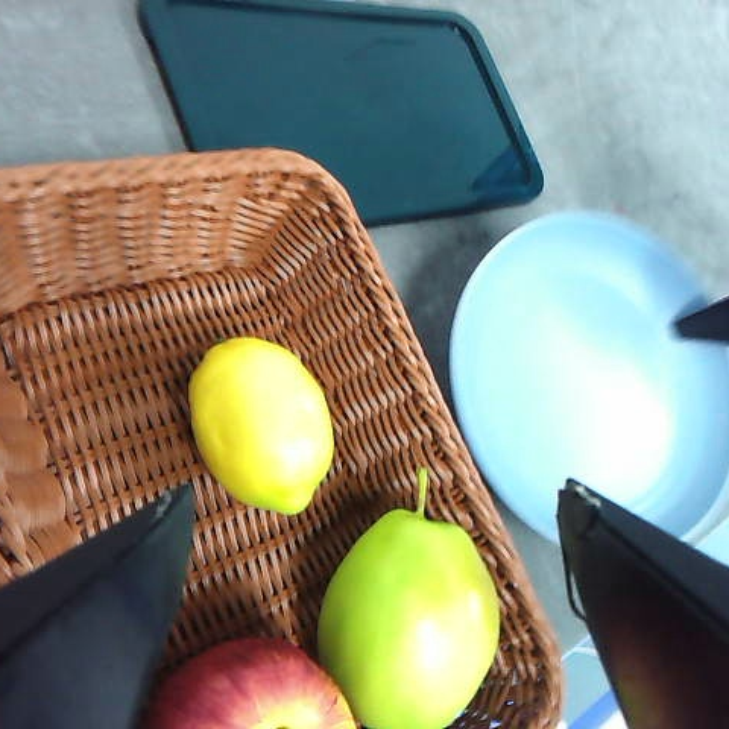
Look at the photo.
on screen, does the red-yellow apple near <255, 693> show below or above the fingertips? below
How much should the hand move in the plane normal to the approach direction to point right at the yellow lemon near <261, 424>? 4.7 cm to the left / 4.8 cm down
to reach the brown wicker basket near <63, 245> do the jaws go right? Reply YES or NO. NO
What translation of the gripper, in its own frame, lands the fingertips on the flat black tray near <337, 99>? 2.6 cm to the left / 7.6 cm up / 35.8 cm forward
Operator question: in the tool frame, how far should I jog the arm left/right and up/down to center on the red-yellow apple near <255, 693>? 4.0 cm to the left / 10.9 cm down
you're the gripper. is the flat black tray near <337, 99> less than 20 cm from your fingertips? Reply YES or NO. NO
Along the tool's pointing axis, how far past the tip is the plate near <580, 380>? 32.5 cm
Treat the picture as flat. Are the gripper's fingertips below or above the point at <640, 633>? above
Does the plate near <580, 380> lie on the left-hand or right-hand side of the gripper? right
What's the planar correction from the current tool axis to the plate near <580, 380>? 13.8 cm to the right / 10.3 cm down
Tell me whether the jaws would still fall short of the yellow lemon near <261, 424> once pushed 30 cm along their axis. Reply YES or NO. NO
